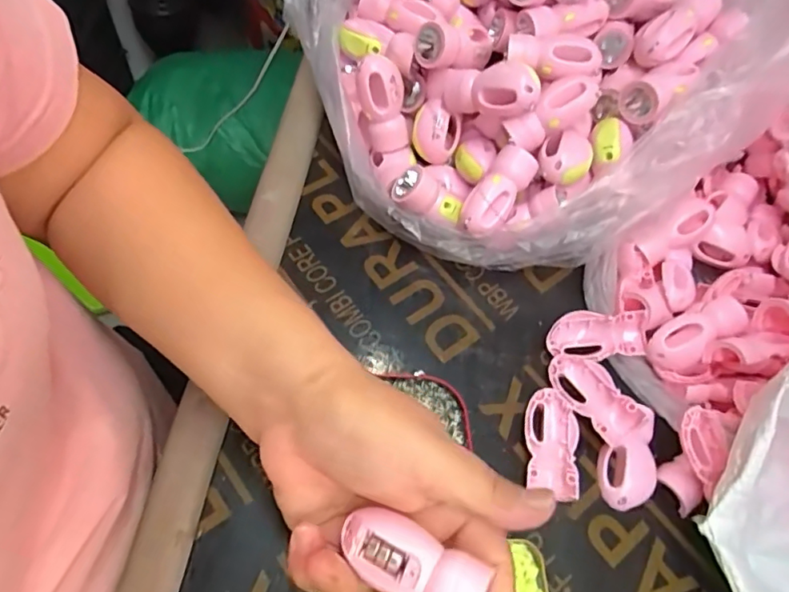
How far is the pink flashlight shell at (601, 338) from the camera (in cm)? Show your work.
Edge pixels: (546, 338), (646, 338)
True size ≈ 7.0 cm
Apparent size = 646 - 546 = 100 px
Focal length ≈ 540 px
Distance = focal length * true size / apparent size = 540 * 7.0 / 100 = 37.8 cm
